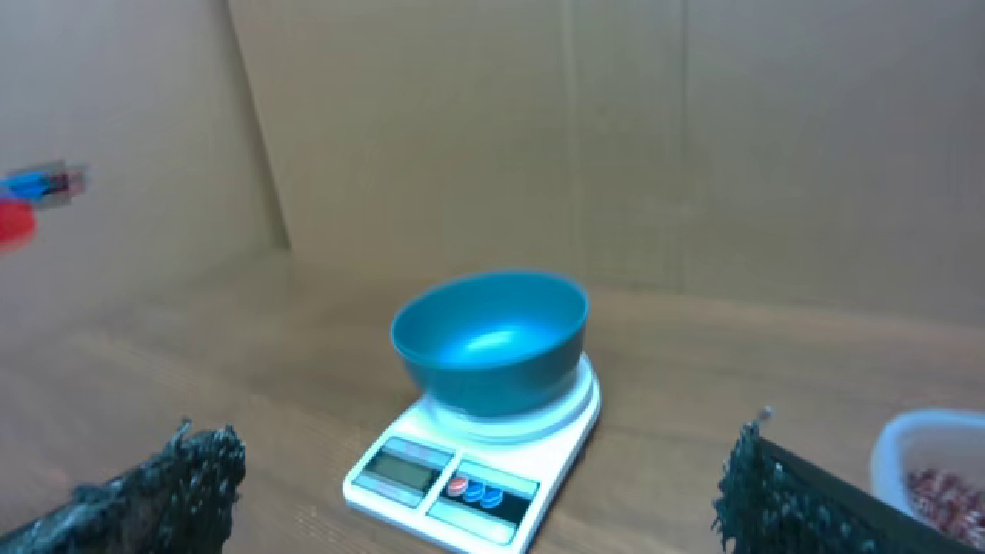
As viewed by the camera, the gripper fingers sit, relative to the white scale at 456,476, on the right.
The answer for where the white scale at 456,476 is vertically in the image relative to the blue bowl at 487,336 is down.
